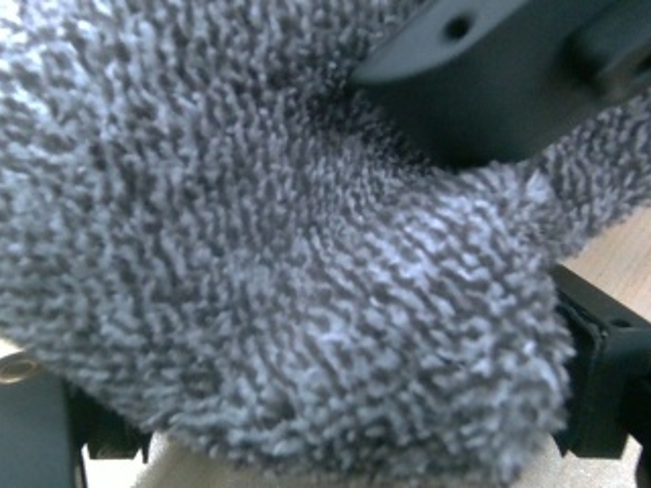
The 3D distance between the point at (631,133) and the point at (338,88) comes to 1.7 inches.
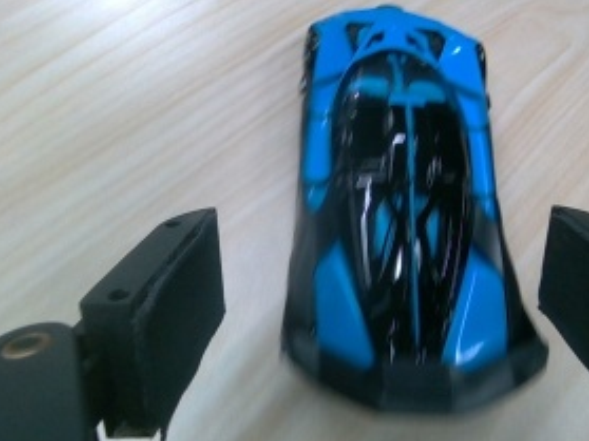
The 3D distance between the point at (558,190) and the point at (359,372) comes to 4.4 inches.
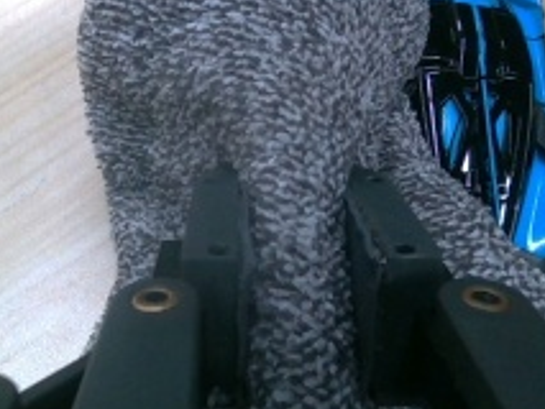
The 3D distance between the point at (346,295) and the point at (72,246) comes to 4.2 inches.
